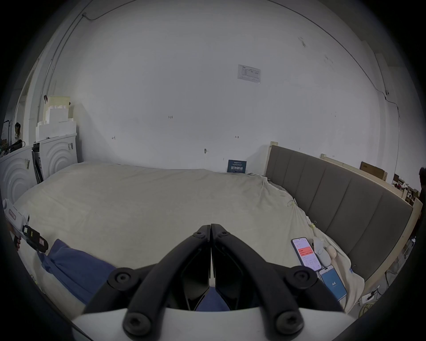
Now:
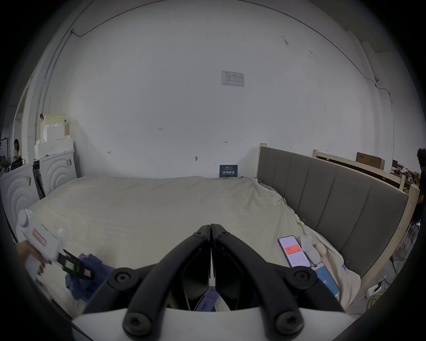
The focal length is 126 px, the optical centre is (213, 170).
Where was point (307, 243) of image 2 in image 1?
[319, 245]
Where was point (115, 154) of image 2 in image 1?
[119, 140]
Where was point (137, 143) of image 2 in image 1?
[144, 130]
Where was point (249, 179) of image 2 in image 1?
[257, 176]
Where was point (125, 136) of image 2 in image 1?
[131, 122]
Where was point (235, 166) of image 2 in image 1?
[244, 163]
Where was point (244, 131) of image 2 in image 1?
[256, 127]
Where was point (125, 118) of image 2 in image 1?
[133, 103]
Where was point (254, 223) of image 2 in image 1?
[267, 222]
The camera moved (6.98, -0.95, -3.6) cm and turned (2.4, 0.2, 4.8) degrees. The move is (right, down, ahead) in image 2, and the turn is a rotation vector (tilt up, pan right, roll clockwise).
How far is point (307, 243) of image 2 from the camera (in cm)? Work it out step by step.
Same point in image 1: (319, 245)
Lens distortion: too large to triangulate
Depth by eye ≈ 32.1 cm
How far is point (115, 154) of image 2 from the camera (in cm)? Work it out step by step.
Same point in image 1: (119, 140)
Lens distortion: too large to triangulate
Depth by eye ≈ 107.0 cm
